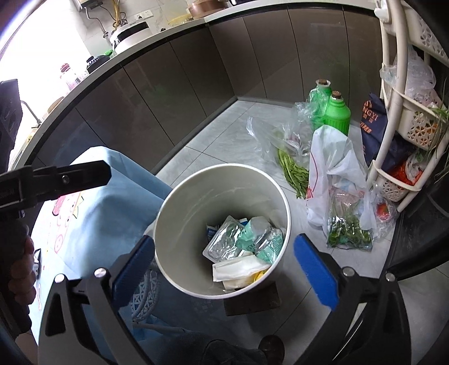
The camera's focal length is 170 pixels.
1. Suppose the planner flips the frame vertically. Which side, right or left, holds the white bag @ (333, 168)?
Right
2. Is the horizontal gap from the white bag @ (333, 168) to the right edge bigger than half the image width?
No
